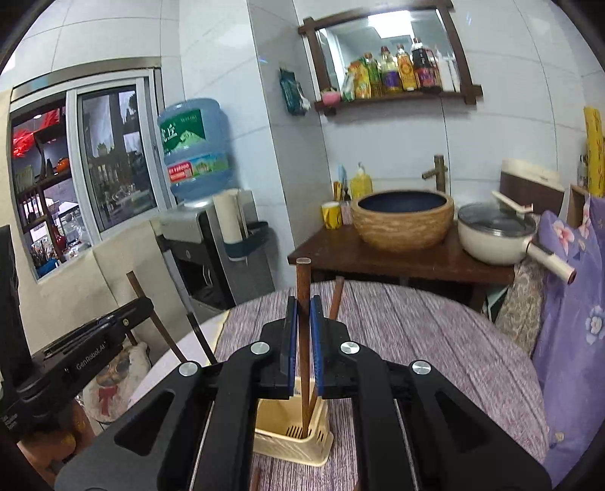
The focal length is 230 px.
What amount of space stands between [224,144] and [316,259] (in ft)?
1.869

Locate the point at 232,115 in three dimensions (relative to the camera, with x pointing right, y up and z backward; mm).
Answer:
(-285, 515, -802)

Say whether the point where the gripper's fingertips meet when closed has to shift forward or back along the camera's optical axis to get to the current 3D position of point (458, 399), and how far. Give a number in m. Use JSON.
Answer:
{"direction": "back", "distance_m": 0.084}

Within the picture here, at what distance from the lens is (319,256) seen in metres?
0.818

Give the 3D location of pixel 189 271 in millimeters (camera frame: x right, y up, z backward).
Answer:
(-503, -123, -938)

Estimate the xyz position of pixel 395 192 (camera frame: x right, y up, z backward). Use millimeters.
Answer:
(388, 216, -912)

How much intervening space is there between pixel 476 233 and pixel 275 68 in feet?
2.994

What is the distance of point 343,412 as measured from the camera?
0.286 metres

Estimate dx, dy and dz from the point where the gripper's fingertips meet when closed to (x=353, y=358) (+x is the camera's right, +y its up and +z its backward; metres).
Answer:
(0.016, -0.003, 0.058)

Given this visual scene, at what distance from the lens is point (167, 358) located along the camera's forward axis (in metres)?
0.434

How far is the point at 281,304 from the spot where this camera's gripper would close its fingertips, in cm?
47.8

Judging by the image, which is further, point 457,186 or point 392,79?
point 457,186

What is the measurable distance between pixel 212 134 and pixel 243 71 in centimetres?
28.0

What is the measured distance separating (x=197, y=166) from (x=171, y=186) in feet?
0.534

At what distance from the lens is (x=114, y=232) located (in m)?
0.734

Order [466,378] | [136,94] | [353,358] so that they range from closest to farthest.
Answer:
[353,358]
[466,378]
[136,94]

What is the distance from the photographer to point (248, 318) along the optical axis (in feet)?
1.797

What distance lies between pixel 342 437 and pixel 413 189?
0.925 meters

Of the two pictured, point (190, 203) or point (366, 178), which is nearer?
point (190, 203)

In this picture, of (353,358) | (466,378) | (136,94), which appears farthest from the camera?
(136,94)

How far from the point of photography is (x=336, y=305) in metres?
0.194

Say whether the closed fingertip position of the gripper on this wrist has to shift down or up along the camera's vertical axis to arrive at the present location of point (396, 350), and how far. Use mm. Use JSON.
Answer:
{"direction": "down", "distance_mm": 164}

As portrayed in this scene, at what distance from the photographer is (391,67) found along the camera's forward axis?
2.284ft

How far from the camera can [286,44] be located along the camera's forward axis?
2.504 ft

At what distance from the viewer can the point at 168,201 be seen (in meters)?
0.946

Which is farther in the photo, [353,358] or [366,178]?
[366,178]

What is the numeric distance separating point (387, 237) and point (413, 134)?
0.534 m
